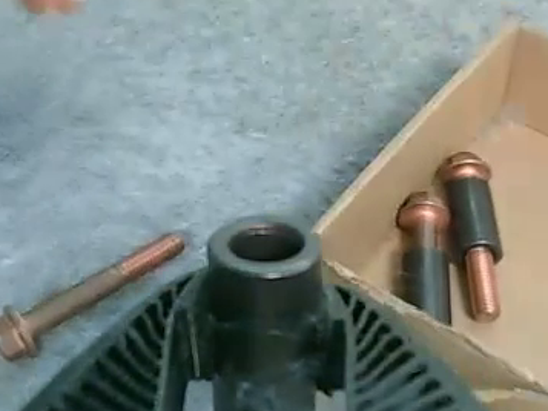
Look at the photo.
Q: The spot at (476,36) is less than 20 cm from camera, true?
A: no
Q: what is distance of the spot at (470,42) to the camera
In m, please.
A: 0.382 m
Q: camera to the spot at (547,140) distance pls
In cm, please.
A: 32.3 cm
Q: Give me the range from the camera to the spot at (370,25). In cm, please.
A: 39.4 cm
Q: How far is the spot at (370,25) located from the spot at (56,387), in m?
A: 0.338 m
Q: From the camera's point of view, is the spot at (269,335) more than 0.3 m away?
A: no
